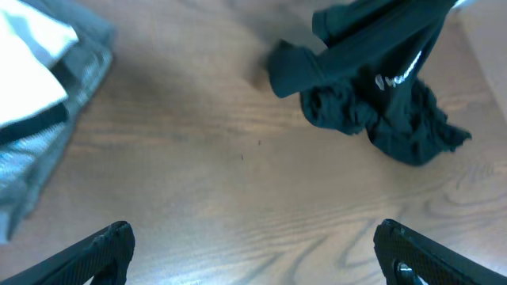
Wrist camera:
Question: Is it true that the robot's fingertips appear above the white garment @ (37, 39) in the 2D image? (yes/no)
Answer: No

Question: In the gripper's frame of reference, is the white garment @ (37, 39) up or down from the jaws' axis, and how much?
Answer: 5.5 cm up

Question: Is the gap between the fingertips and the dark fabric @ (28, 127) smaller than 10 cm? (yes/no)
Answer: No

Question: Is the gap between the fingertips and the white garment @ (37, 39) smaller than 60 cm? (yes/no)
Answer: Yes

